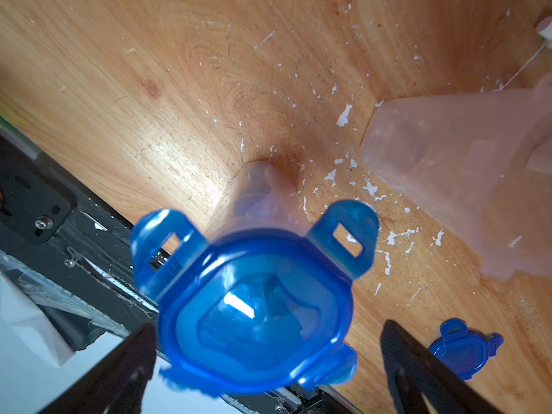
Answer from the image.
Verify: the lid seen at (254,304) has smaller depth from the camera than the surface at (377,162). Answer: yes
what is distance of the surface at (332,345) to the camera
Tell me briefly. Answer: Approximately 110 millimetres.
Camera distance of the surface at (368,195)? Answer in a sentence. Answer: It's 248 millimetres away.
How far is the surface at (272,52) from me, looking through this camera? Tell me briefly. Answer: About 195 millimetres from the camera.
the surface at (482,52) or the surface at (171,294) nearer to camera
Tell me briefly. Answer: Looks like the surface at (171,294).
How far does the surface at (316,252) lie from the point of view of this shot? Tell me briefly. Answer: 94 millimetres.
Measure the straight-line distance from the lid seen at (254,304) to the surface at (171,294). Tell me briefly. Answer: ~32 millimetres
